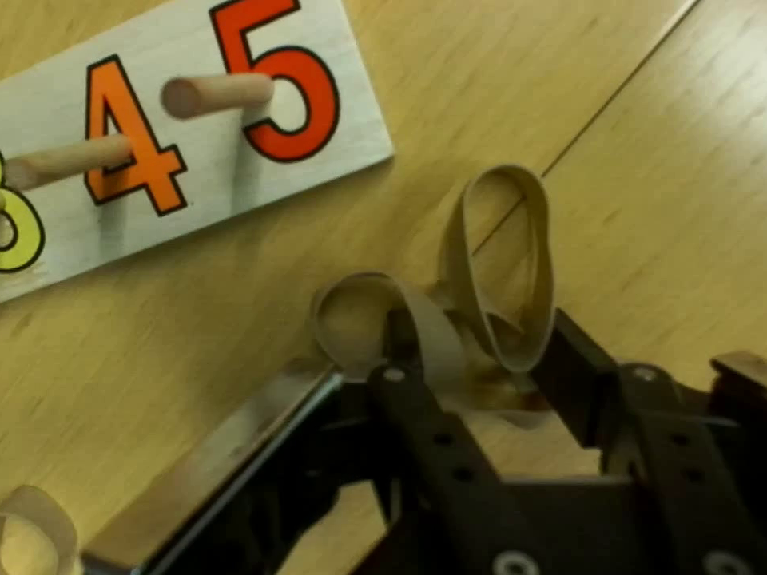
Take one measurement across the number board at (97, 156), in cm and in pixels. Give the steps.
Real size: about 5.3 cm
Edge pixels: (59, 54), (133, 252)
Apparent size = sqrt((133 - 59)^2 + (252 - 54)^2) = 211 px
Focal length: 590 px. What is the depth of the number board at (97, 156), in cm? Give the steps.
Distance from the camera = focal length * real size / apparent size = 590 * 5.3 / 211 = 14.8 cm
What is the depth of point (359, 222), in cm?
16.5
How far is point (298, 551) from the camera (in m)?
0.206
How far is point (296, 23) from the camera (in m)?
0.143
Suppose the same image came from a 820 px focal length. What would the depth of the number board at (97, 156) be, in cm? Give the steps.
Distance from the camera = focal length * real size / apparent size = 820 * 5.3 / 211 = 20.6 cm
